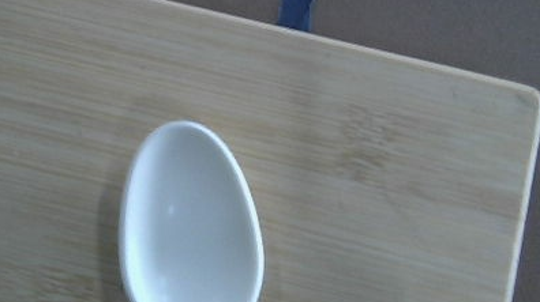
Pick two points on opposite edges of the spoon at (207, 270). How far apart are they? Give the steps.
True size ≈ 3.4 cm
Endpoints: (122, 270), (262, 270)
Size in pixels = 262 - 122 = 140 px
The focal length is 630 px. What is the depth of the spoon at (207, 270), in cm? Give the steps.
Distance from the camera = focal length * true size / size in pixels = 630 * 3.4 / 140 = 15.3 cm
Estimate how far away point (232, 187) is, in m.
0.156
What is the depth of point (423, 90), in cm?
16.2
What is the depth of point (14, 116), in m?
0.162
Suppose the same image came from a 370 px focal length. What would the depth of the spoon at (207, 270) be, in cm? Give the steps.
Distance from the camera = focal length * true size / size in pixels = 370 * 3.4 / 140 = 9.0 cm
